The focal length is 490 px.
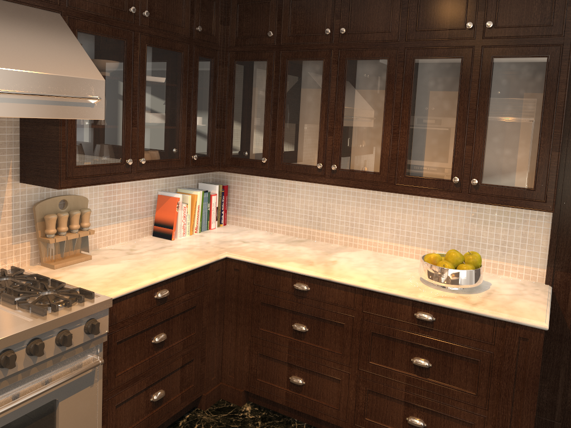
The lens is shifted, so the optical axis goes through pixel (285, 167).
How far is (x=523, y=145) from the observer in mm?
2387

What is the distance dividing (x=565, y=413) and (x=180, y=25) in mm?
3065

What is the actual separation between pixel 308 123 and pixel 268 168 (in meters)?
0.40

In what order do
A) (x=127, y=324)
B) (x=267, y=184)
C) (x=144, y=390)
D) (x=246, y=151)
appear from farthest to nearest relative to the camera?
(x=267, y=184)
(x=246, y=151)
(x=144, y=390)
(x=127, y=324)

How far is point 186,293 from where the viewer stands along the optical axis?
265 cm

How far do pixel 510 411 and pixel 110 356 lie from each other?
1808mm

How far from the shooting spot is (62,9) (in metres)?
2.19

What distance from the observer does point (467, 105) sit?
250cm

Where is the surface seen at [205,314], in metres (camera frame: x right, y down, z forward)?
(-0.46, 0.84, 2.81)

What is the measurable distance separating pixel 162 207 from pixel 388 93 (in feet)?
5.19

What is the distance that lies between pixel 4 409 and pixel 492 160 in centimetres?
233

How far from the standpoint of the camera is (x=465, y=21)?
2479 millimetres

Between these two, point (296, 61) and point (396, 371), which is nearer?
point (396, 371)

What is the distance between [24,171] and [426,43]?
2119 mm

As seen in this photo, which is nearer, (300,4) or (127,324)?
(127,324)

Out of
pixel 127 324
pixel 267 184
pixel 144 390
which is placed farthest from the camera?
pixel 267 184

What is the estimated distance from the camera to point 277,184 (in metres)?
3.43

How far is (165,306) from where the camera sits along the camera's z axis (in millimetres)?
2510

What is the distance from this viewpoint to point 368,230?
312cm

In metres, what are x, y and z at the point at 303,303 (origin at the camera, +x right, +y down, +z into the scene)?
(0.10, 0.74, 2.69)

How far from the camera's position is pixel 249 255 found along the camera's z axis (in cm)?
288

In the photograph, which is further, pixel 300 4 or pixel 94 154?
pixel 300 4

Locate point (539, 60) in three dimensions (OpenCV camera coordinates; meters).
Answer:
(1.20, -0.51, 2.33)
